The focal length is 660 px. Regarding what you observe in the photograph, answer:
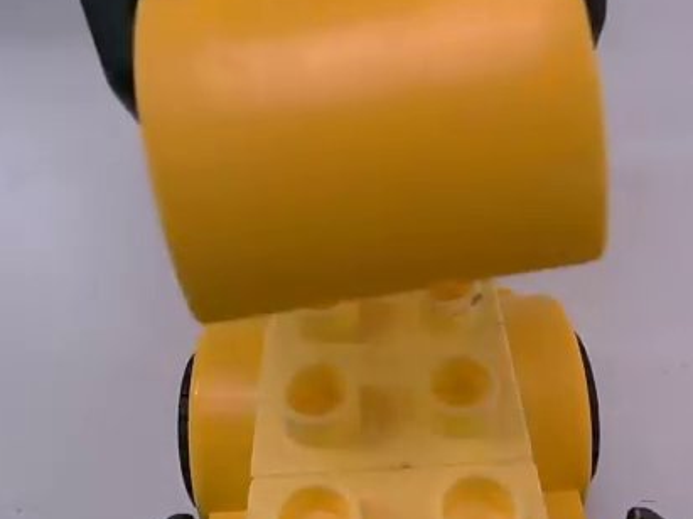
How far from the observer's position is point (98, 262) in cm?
16.3

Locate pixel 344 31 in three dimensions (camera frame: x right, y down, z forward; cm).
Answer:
(0.0, -1.7, 5.0)

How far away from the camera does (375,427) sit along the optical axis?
0.247 ft

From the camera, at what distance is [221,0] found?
0.052 meters

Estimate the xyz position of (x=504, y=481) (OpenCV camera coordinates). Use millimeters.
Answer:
(17, 23, 68)

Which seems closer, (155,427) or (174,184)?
(174,184)

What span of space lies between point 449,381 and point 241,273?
37 millimetres

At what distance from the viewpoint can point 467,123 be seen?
0.158 ft

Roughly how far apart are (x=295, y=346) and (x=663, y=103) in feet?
0.532

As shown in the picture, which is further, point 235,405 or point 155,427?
point 155,427

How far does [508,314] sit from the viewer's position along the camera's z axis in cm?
9.5

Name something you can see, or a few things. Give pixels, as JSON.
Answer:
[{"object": "black wheel", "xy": [594, 408]}]

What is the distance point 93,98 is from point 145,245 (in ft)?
0.262

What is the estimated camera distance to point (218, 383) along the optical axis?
0.301 feet

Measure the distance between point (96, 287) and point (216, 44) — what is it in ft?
0.387

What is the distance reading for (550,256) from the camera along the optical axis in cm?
5.3

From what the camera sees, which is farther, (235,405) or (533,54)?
(235,405)

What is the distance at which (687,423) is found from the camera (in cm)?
11.5
